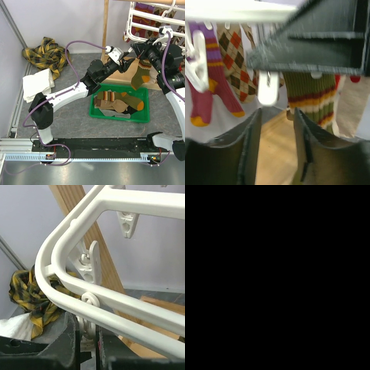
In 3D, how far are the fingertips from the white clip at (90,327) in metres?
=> 0.033 m
